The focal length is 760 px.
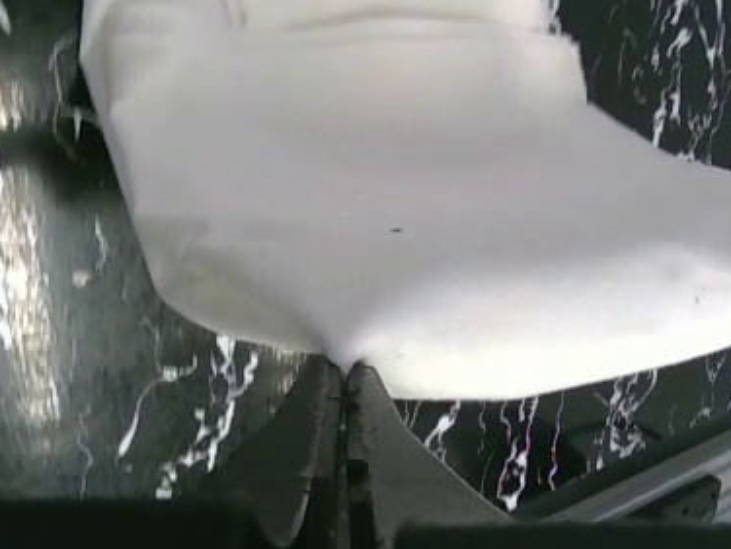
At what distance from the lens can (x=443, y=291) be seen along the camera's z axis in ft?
0.53

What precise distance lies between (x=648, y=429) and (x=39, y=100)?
18.29 inches

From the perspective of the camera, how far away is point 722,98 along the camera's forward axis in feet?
1.63

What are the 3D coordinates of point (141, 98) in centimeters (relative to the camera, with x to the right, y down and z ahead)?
(-7.7, -6.0, 25.9)

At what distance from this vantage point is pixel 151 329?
30.7 cm

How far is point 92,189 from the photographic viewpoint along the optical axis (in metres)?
0.28

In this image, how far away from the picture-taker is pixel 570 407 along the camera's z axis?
48.8 cm

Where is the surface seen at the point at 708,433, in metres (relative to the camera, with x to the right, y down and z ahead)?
(0.275, 0.127, 0.608)

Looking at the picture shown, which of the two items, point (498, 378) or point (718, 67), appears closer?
point (498, 378)

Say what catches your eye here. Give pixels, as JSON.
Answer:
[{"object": "plain white cloth t-shirt", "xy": [373, 197]}]

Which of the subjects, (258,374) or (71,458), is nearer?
(71,458)

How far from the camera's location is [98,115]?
10.71 inches

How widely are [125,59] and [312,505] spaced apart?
0.22 meters

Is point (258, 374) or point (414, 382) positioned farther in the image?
point (258, 374)

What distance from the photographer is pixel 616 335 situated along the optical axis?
0.617 feet

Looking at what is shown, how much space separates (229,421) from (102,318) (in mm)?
79

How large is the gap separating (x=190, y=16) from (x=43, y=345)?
0.13 metres

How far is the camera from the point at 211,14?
0.28 m
